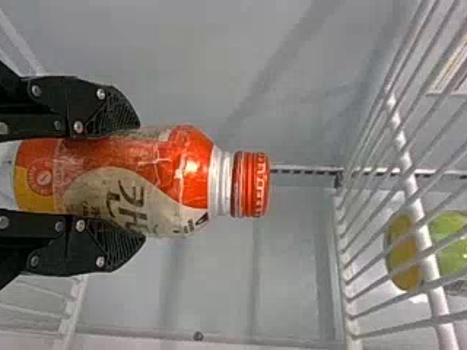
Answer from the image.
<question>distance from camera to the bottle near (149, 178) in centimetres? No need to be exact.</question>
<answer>Approximately 13 cm.</answer>
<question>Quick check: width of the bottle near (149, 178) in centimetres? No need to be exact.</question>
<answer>The bottle near (149, 178): about 5 cm.</answer>
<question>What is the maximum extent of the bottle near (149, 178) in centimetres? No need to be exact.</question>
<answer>Best guess, 12 cm.</answer>
